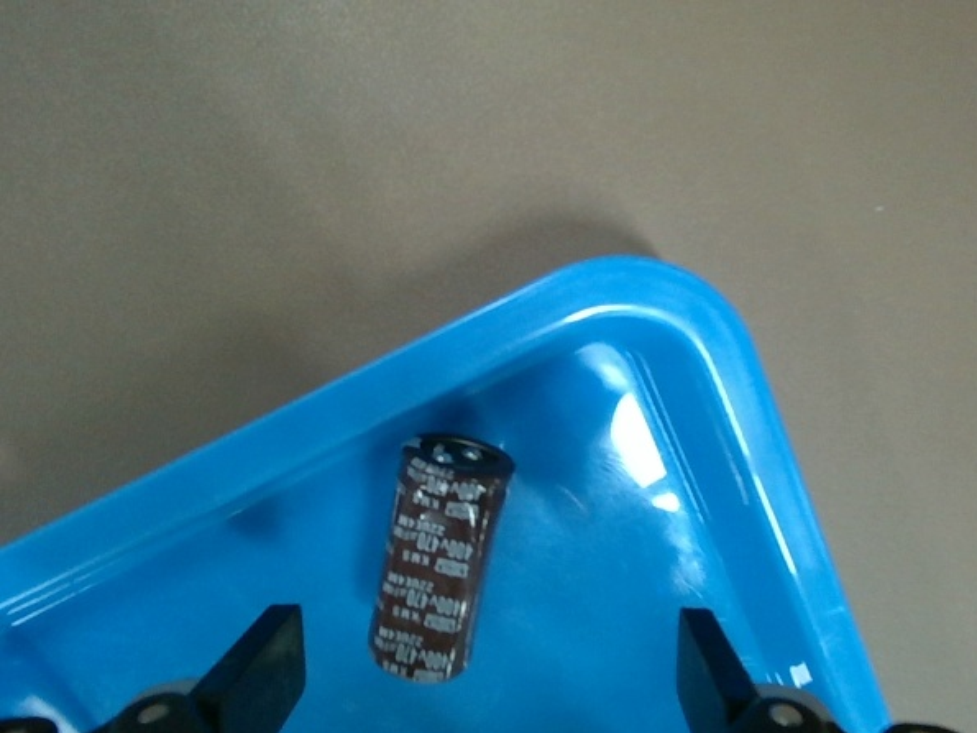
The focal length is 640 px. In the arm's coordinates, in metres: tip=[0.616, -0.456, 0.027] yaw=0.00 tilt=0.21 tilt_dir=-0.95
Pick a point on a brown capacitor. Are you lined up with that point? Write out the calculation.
Brown capacitor: at (434, 561)
Going straight down, the gripper lands at: (484, 581)
Error right in the picture ≈ -0.013 m
Error up in the picture ≈ 0.023 m
Picture right, in the arm's axes = (cos(yaw), sin(yaw)) = (cos(0.00), sin(0.00)) = (1.000, 0.000)
Picture up, in the arm's axes = (-sin(yaw), cos(yaw)) = (0.000, 1.000)
Move = error right × picture right + error up × picture up = -0.013 × (1.000, 0.000) + 0.023 × (0.000, 1.000) = (-0.013, 0.023) m
Goal = tip + move = (0.616, -0.456) + (-0.013, 0.023) = (0.603, -0.433) m
Distance to move = √((-0.013)² + 0.023²) = 0.026 m
Lined up (within 0.02 m)? 0.026 ≥ 0.02, so no
